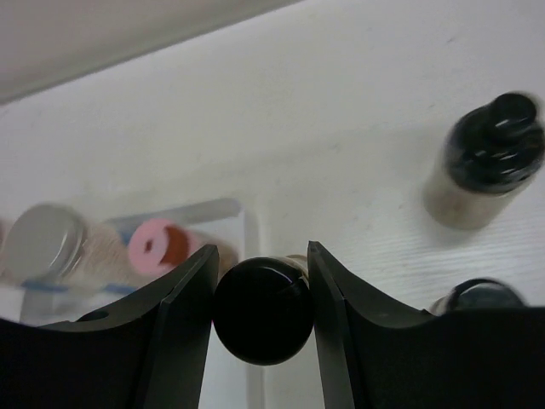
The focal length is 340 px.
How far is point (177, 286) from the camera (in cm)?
9.4
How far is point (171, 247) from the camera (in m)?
0.257
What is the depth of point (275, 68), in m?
0.433
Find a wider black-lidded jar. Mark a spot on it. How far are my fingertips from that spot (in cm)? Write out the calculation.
Where the fingertips would meet: at (262, 251), depth ≈ 14.9 cm
Wider black-lidded jar: at (490, 158), depth ≈ 20.7 cm
Ahead = object depth - fingertip depth = 20.7 - 14.9 = 5.8 cm
Right of the fingertips ≈ 14.1 cm
Down from the fingertips ≈ -5.0 cm
Straight-line distance = sqrt(ahead^2 + right^2 + down^2) = sqrt(5.8^2 + 14.1^2 + (-5.0)^2) = 16.0 cm
